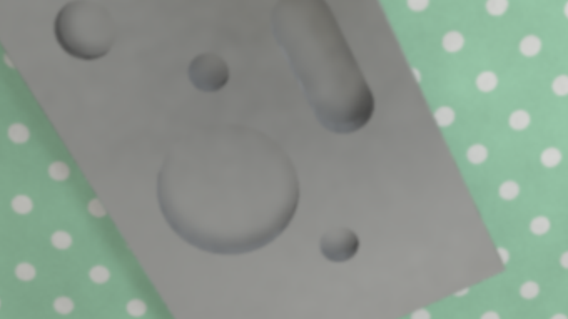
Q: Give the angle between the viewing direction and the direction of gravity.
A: 21 degrees.
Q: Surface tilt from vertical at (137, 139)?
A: 90 degrees.
